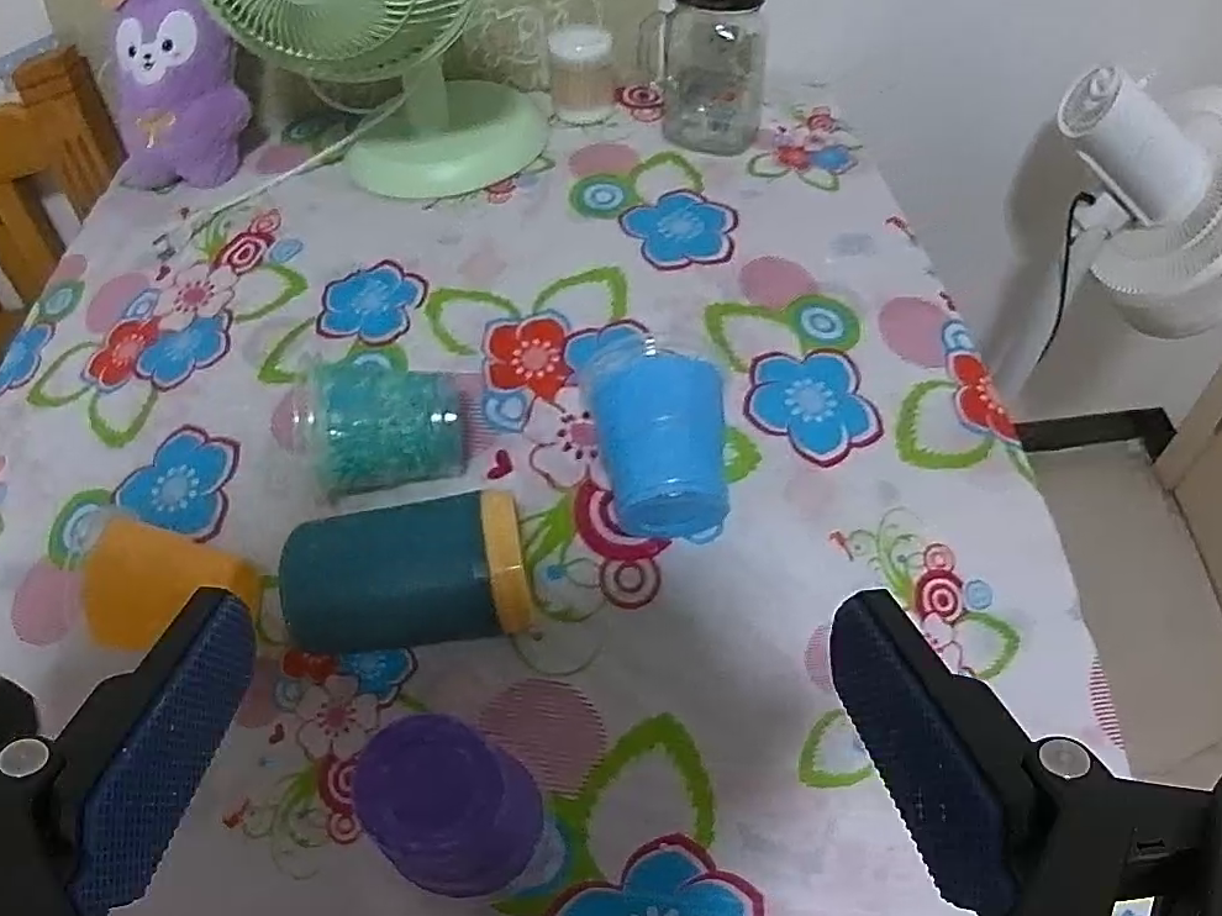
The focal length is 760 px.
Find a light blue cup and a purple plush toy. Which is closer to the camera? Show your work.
Light blue cup: at (653, 398), depth ≈ 34.7 cm
Purple plush toy: at (179, 109), depth ≈ 57.5 cm
Comparison: 34.7 < 57.5
Closer: light blue cup
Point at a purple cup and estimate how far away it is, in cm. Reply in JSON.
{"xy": [454, 810], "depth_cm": 21.7}
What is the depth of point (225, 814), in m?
0.28
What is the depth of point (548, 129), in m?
0.63
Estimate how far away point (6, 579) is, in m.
0.37
